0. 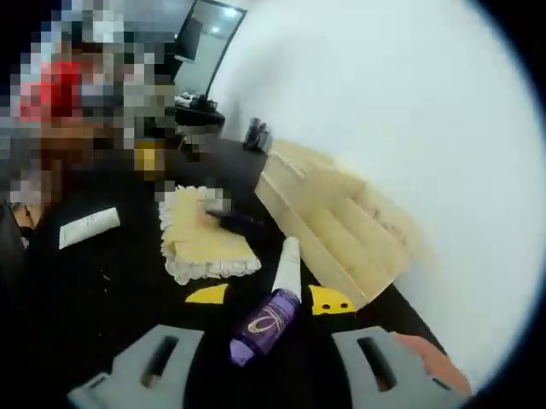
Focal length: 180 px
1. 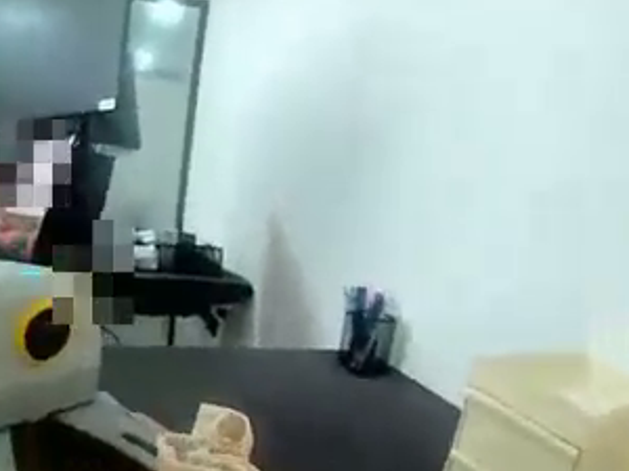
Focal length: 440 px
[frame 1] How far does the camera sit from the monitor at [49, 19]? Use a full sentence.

The monitor at [49, 19] lies at roughly 0.581 m from the camera.

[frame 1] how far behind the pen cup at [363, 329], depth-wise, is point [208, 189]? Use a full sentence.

Point [208, 189] is more remote from the camera than the pen cup at [363, 329] by 1.316 m.

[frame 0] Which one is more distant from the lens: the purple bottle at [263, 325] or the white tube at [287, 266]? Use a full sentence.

Between the purple bottle at [263, 325] and the white tube at [287, 266], the greater distance from the camera belongs to the white tube.

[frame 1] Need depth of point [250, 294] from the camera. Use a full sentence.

Seen from the camera, point [250, 294] lies at a depth of 1.457 m.

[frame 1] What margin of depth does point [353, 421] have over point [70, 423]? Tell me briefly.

The extra depth of point [353, 421] over point [70, 423] is 0.371 m.

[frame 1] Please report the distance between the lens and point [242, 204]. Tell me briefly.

From the lens, point [242, 204] is about 1.633 m away.

